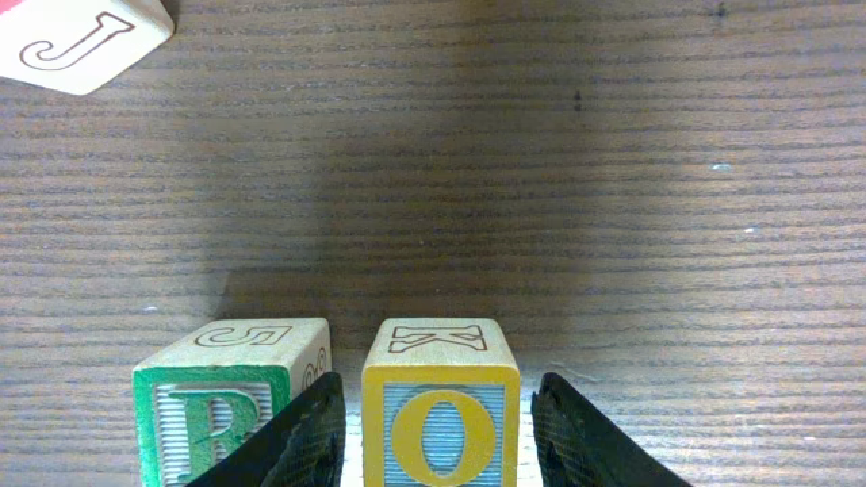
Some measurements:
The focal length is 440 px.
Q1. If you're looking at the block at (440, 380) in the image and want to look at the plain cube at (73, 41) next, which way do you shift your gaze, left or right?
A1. left

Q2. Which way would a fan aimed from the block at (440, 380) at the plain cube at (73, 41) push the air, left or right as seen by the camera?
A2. left

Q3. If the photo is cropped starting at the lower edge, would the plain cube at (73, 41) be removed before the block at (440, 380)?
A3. no

